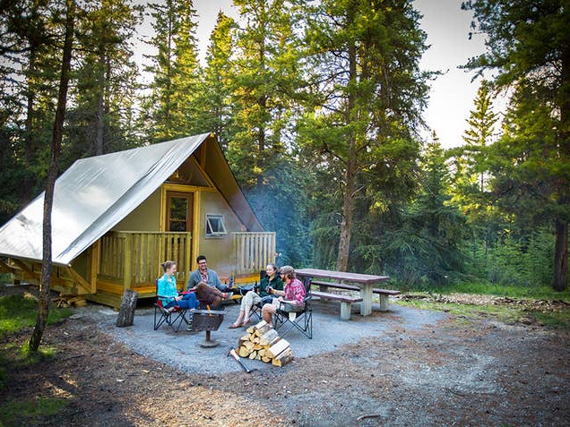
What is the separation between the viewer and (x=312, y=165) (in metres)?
12.3

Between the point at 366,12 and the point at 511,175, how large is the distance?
5461 millimetres

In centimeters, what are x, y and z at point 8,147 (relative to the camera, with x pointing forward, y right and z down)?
(980, -646, -155)

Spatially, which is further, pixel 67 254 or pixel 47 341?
pixel 67 254

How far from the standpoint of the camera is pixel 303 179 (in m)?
16.4

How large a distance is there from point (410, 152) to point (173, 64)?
12676mm

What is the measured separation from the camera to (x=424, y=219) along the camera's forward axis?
49.9 ft

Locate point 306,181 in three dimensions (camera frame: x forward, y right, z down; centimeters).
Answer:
(1644, 87, -128)

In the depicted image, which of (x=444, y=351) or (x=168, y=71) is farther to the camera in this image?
(x=168, y=71)

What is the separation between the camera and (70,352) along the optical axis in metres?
5.42

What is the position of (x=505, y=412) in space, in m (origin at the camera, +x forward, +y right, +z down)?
(3.75, 2.00, 1.80)

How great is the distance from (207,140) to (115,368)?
18.2 ft

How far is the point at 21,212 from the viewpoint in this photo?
37.2 feet

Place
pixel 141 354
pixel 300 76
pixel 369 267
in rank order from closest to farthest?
pixel 141 354 → pixel 300 76 → pixel 369 267

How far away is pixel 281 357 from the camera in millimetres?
4981

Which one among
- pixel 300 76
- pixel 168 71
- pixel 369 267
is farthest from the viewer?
pixel 168 71

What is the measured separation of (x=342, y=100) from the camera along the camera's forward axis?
40.0 feet

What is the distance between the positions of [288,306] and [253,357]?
129 cm

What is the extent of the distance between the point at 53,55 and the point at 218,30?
43.9 feet

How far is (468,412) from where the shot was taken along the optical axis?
12.3 ft

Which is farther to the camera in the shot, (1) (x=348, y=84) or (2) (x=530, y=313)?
(1) (x=348, y=84)

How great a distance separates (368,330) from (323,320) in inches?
38.5

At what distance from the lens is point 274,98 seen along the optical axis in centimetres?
1427
